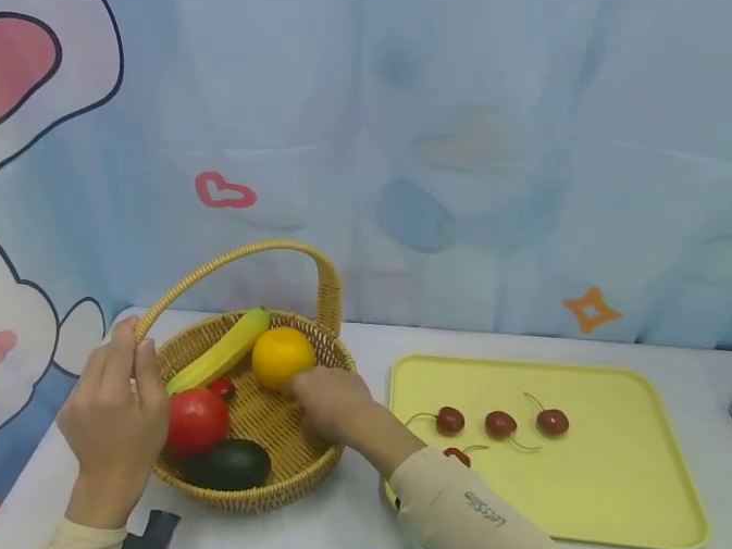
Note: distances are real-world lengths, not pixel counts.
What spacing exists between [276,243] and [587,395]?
439mm

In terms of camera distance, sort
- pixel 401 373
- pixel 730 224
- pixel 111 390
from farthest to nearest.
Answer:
pixel 401 373
pixel 730 224
pixel 111 390

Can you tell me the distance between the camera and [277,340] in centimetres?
62.4

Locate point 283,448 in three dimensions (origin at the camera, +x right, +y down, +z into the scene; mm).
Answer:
(-96, 223, 621)

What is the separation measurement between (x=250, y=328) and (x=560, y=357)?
1.315ft

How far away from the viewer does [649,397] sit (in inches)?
26.35

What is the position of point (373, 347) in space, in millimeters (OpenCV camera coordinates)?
(9, 114, 758)

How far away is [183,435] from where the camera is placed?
1.823 ft

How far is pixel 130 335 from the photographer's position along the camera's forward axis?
16.37 inches

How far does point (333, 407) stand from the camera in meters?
0.511

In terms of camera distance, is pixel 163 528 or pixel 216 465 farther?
pixel 216 465

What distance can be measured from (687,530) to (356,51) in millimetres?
593

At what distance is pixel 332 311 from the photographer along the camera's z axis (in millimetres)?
616

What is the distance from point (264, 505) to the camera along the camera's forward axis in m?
0.545

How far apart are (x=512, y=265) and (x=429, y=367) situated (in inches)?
6.98

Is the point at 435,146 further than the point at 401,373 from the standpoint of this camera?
No

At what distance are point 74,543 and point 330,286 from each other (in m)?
0.336

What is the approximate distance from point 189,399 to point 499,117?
0.457 m

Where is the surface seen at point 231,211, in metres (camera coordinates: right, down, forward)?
(-0.159, -0.083, 0.618)

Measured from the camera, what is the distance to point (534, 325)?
748mm

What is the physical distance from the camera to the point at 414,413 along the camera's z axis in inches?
25.56

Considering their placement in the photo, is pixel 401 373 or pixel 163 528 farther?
pixel 401 373

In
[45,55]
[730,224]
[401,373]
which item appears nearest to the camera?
[45,55]
